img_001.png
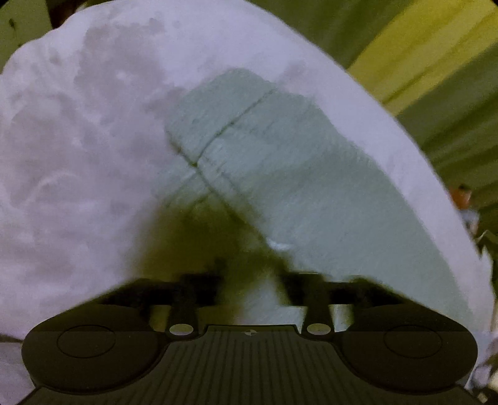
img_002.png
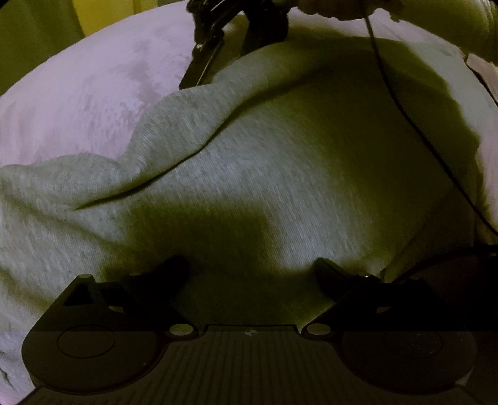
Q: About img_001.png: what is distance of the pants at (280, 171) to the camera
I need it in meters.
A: 0.242
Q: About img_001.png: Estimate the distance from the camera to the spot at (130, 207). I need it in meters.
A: 0.196
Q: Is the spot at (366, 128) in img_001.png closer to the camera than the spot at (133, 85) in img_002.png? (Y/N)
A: N
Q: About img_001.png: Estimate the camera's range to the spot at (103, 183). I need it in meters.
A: 0.190
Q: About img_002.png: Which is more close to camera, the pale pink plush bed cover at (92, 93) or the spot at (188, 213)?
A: spot at (188, 213)
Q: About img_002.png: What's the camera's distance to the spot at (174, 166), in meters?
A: 0.141
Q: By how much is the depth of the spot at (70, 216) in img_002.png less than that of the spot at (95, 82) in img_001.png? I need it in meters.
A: 0.071
